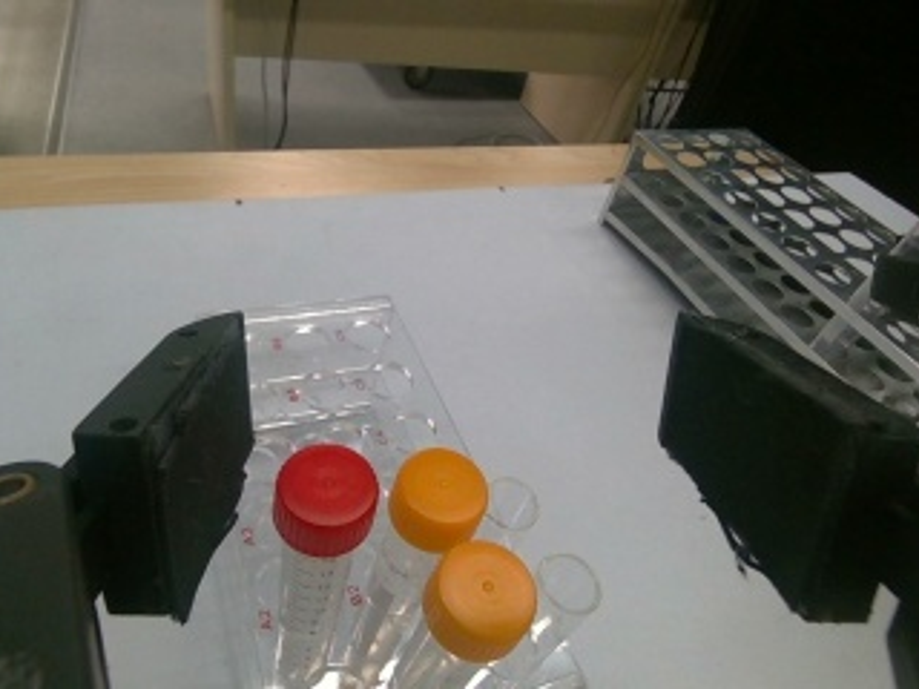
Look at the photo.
<question>To decrease the gap between the red cap at pixel [328, 489] and the orange cap at pixel [481, 592] by moving only the red cap at pixel [328, 489], do I sweep it right or left in the image?</question>
<answer>right</answer>
<question>Were the wrist camera rolled upside down about its lens axis, would the red cap at pixel [328, 489] show up to the right or left of the orange cap at pixel [481, 592]?</question>
<answer>right</answer>
